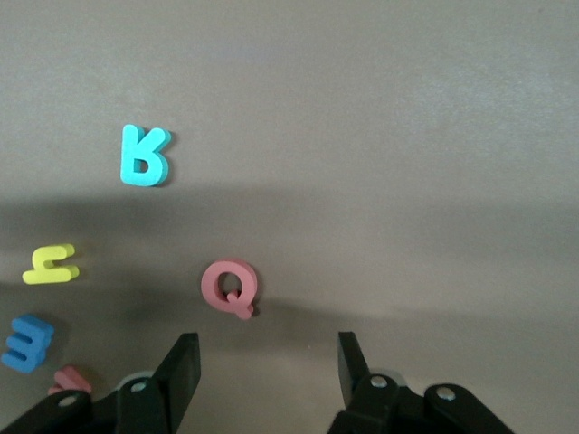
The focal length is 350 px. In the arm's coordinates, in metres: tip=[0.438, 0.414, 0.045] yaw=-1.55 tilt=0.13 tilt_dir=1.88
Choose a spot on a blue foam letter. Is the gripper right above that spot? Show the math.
Blue foam letter: at (139, 149)
Spot straight below the gripper: (283, 305)
Gap right in the picture ≈ -0.079 m
Gap up in the picture ≈ 0.094 m
Picture right, in the arm's axes = (cos(yaw), sin(yaw)) = (cos(-1.55), sin(-1.55)) = (0.021, -1.000)
Picture up, in the arm's axes = (-sin(yaw), cos(yaw)) = (1.000, 0.021)
Move = gap right * picture right + gap up * picture up = -0.079 * (0.021, -1.000) + 0.094 * (1.000, 0.021) = (0.092, 0.081) m
Target = tip + move = (0.438, 0.414) + (0.092, 0.081) = (0.530, 0.495) m
Distance to move = sqrt(0.092^2 + 0.081^2) = 0.123 m
Lined up (within 0.02 m)? 0.123 >= 0.02, so no
